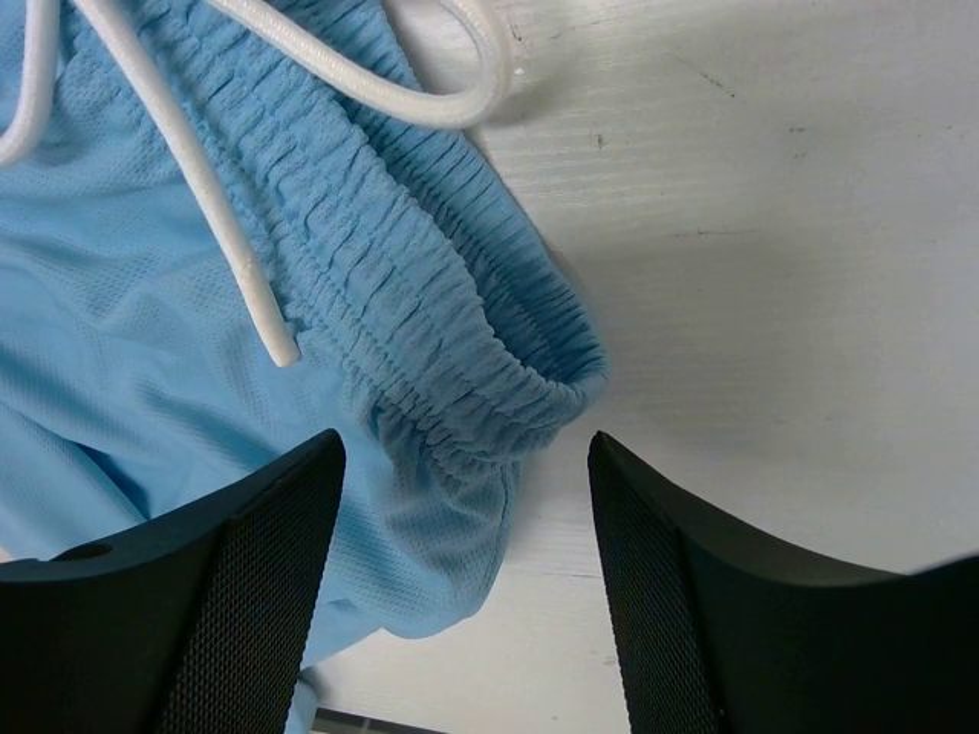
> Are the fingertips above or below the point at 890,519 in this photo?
above
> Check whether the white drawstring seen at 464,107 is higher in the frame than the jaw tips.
yes
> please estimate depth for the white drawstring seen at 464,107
0.120 meters
